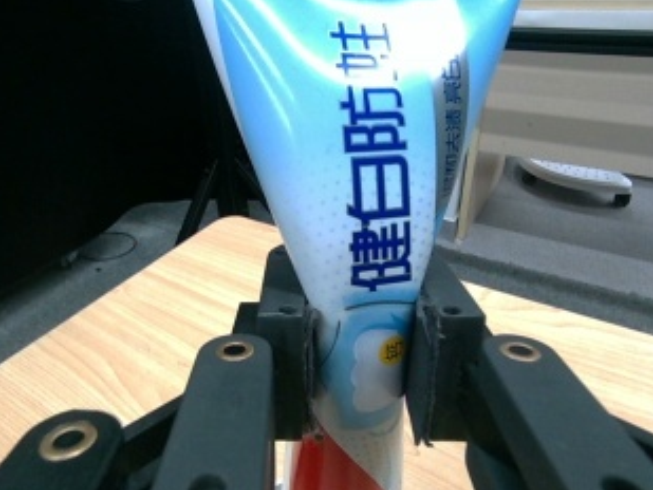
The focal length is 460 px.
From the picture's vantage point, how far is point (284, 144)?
73 mm

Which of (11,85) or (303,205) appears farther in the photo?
(11,85)

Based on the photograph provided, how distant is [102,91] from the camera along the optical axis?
53.74 inches

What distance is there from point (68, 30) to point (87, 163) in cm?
38.1

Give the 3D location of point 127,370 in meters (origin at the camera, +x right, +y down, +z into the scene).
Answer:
(-0.156, 0.099, 0.354)

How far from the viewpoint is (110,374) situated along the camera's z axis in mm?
352

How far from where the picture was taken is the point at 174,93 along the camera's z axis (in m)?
1.591

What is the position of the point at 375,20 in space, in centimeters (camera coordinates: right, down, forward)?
(0.8, -3.6, 7.3)

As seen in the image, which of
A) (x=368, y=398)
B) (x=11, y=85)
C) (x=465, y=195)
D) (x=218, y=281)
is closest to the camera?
(x=368, y=398)

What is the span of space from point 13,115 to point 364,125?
1.413m

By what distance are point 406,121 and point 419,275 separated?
0.027 m

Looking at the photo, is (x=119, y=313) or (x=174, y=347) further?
(x=119, y=313)

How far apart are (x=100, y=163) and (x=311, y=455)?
1.561 m

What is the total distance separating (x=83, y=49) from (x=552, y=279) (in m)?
1.522

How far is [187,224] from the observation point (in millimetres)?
1506

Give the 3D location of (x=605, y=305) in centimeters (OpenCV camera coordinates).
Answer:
(77.2, 16.7, 129.3)

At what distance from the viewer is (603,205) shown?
5.622 feet

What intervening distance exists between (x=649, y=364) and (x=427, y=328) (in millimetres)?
353

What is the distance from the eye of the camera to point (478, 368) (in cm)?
7.3

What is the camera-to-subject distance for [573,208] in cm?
171.1

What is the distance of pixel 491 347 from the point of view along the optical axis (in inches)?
2.90

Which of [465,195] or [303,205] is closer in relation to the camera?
[303,205]

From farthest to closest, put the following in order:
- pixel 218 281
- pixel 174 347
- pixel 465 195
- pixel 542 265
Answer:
pixel 465 195 > pixel 542 265 > pixel 218 281 > pixel 174 347
